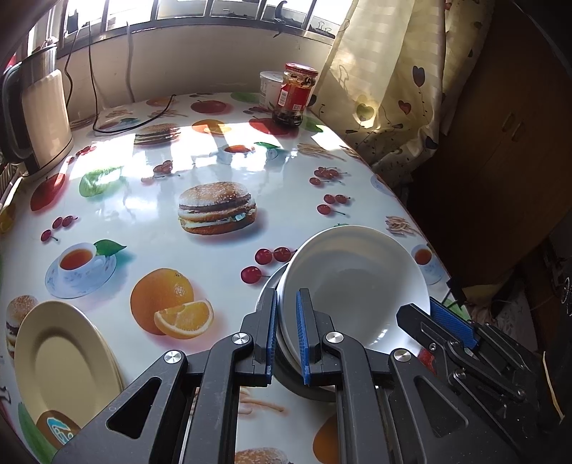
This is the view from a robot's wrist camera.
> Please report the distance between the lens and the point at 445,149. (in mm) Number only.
705
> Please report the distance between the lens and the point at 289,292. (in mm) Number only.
128
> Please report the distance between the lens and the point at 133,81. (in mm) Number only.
353
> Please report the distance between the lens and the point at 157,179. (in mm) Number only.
250
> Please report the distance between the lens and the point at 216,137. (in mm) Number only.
334
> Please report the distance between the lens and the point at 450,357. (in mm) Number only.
77
